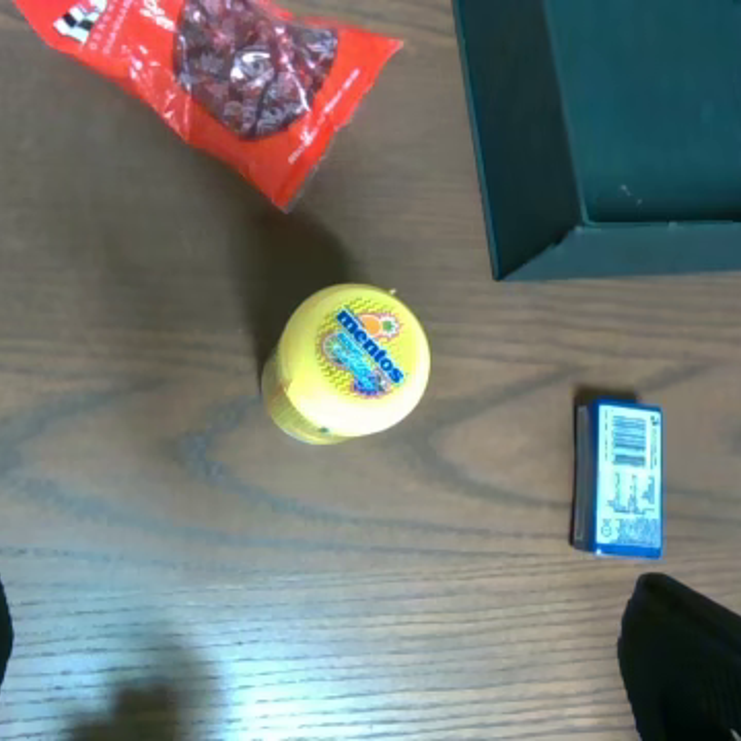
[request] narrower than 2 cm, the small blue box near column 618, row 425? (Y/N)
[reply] N
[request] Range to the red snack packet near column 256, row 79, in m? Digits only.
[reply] 0.320
